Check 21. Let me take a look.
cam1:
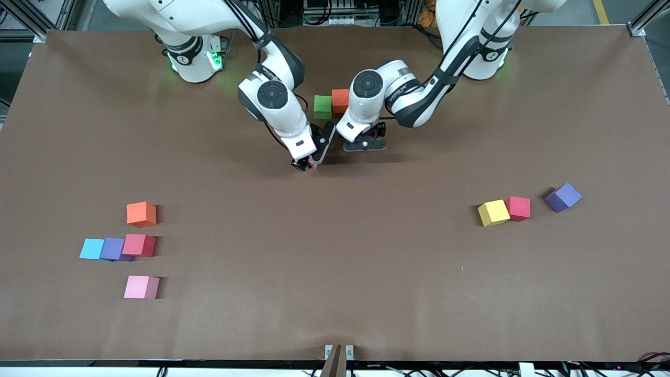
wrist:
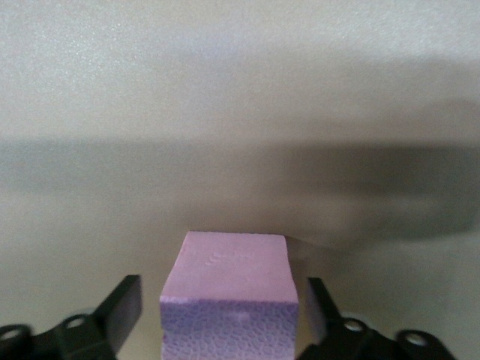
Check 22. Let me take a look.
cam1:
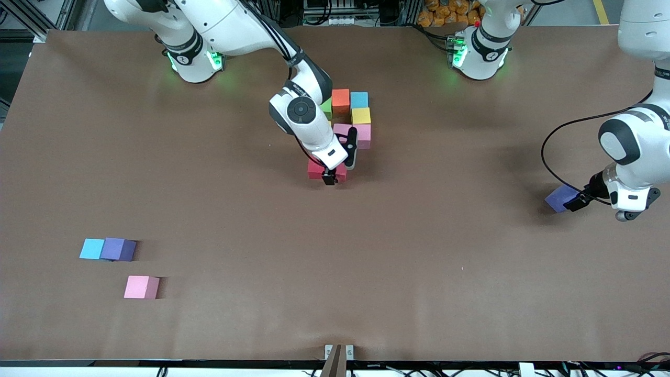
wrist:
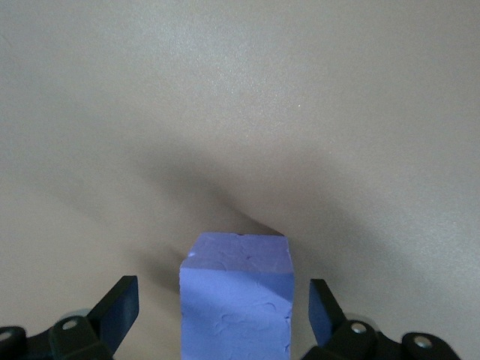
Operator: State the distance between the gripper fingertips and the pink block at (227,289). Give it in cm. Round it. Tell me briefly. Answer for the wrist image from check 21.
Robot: About 4 centimetres.
